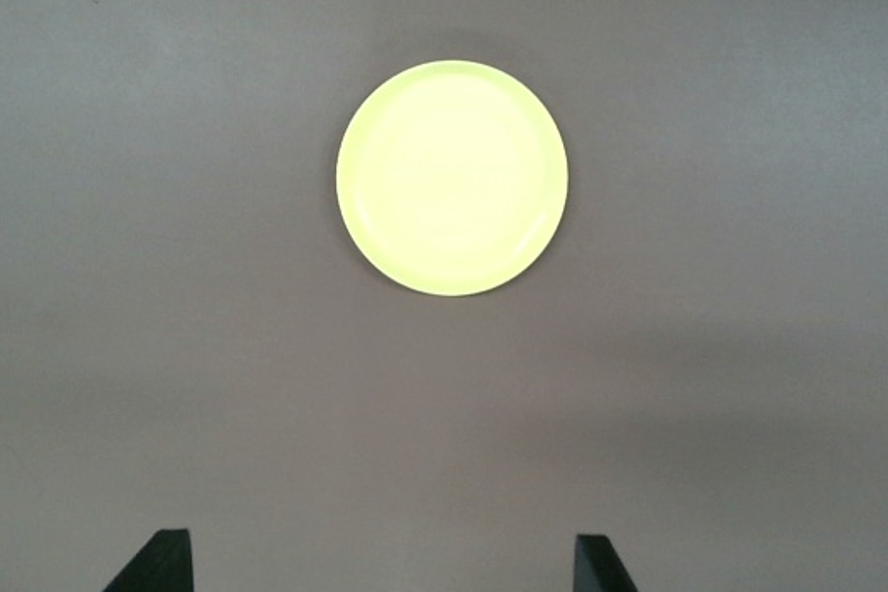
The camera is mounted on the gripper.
Point to a yellow plate.

[454, 179]

